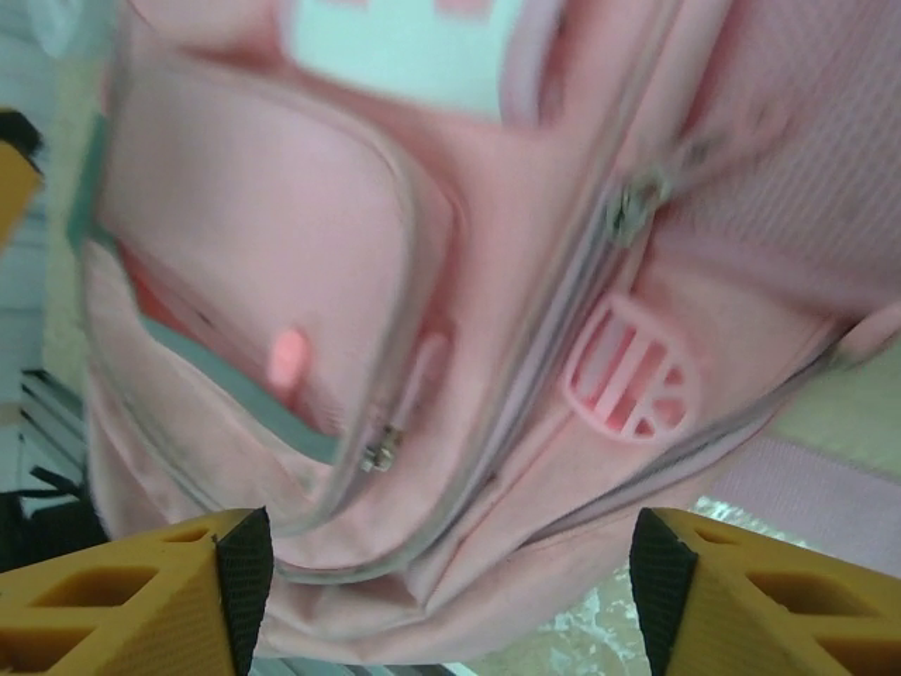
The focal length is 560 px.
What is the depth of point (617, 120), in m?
0.134
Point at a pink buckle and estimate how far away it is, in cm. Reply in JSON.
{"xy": [629, 373], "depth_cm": 14.5}
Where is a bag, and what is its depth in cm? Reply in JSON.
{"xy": [455, 280], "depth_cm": 16.0}
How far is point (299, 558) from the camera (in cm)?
20.1
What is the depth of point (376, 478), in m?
0.180
